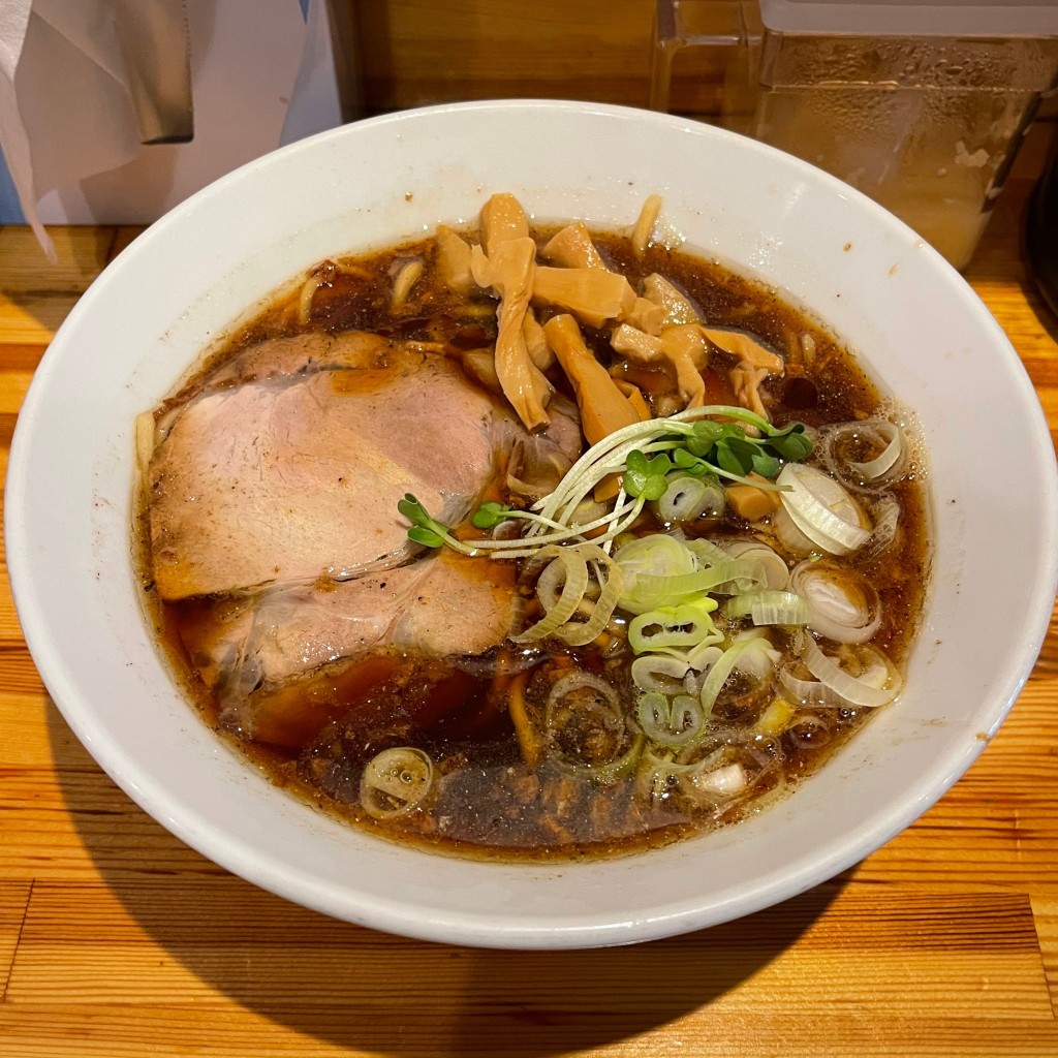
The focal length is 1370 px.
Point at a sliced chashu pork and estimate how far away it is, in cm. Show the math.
Position in the image: (329, 517)
Endpoints: (192, 662), (466, 380)
Size in the image = √((466 - 192)² + (662 - 380)²) = 393 px
Physical size ≈ 8.2 cm
Distance = focal length × physical size / size in the image = 1370 × 8.2 / 393 = 28.6 cm
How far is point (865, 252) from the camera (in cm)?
30.6
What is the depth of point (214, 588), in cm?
28.0
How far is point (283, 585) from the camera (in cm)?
28.1
